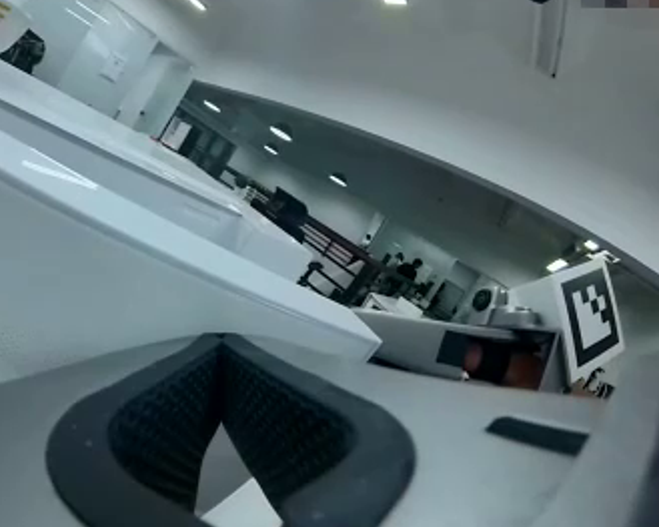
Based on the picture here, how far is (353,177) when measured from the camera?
5.191 meters

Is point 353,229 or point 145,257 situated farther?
point 353,229

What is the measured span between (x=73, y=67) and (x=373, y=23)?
4506 mm

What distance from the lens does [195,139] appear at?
328.8 cm

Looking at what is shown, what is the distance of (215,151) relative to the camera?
15.258 ft

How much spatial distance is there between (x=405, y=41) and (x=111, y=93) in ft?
14.936

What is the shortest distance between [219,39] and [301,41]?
5.967 ft

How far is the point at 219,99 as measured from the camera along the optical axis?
14.237 feet

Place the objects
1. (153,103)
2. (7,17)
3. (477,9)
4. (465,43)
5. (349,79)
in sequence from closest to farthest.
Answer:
(7,17) < (477,9) < (465,43) < (349,79) < (153,103)

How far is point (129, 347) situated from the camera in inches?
3.60

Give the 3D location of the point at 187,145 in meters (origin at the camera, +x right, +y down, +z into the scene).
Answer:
(-1.702, -1.440, 3.226)

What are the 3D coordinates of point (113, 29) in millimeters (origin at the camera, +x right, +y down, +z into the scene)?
(-3144, -3617, 2909)

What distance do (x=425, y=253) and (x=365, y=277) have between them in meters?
2.950

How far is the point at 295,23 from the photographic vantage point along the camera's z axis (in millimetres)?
3541

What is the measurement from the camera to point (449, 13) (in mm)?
2626

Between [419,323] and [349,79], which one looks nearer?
[419,323]

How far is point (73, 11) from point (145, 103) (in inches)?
78.40

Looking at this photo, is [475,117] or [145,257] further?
[475,117]

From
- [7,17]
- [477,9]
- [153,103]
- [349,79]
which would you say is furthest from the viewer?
[153,103]

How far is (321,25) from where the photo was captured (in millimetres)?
3404

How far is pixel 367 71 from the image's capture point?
3.254 metres

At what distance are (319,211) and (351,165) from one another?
0.988 metres

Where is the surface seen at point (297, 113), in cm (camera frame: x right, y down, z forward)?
(-33.4, -195.7, 368.4)
